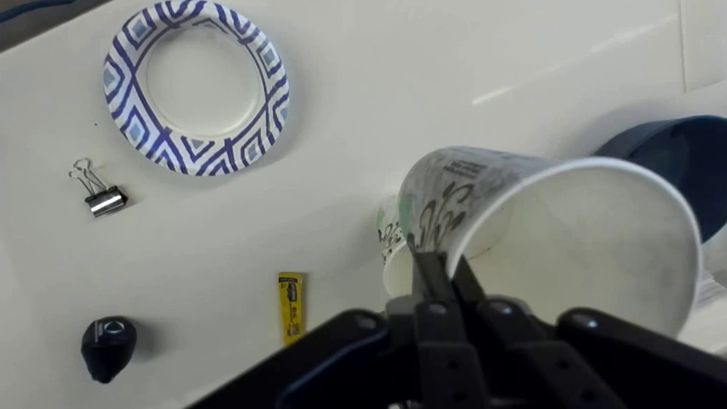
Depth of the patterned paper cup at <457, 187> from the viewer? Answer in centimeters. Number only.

20.0

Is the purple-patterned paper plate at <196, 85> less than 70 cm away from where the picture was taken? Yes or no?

yes

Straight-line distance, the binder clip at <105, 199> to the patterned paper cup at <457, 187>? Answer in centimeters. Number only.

41.0

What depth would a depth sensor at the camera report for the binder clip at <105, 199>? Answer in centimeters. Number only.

49.2

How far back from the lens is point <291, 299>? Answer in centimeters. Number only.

59.6

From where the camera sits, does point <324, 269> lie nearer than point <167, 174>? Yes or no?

no

